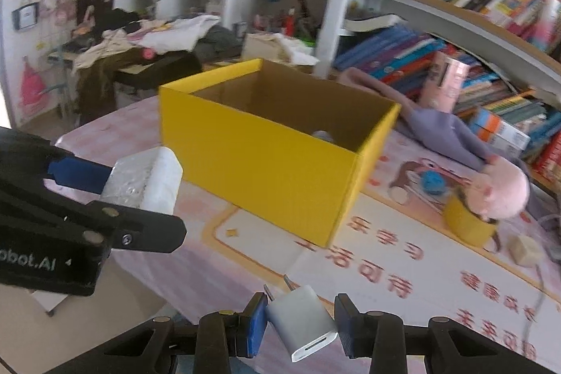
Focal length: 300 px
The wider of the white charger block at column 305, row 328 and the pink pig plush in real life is the pink pig plush.
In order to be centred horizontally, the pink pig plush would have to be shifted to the left.
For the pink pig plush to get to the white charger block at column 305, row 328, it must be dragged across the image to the left.
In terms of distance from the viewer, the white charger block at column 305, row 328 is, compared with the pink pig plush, closer.
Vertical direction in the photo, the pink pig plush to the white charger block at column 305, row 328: down.
